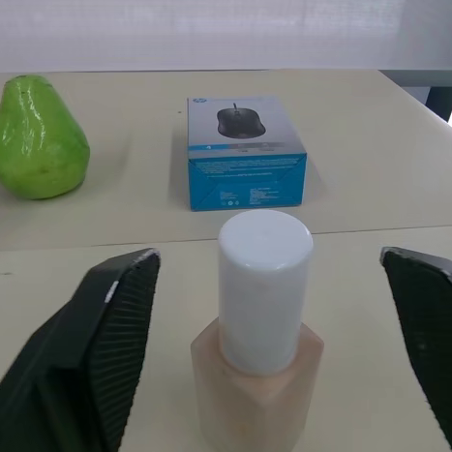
What is the true length of the white cap at (264, 244), not its size in pixels?
A) 0.05 m B) 0.02 m

A) 0.05 m

Quick check: width of the white cap at (264, 244)? No need to be exact.

0.02 m

What's the distance from my viewpoint to the white cap at (264, 244)?
A) 0.09 m B) 0.20 m

A) 0.09 m

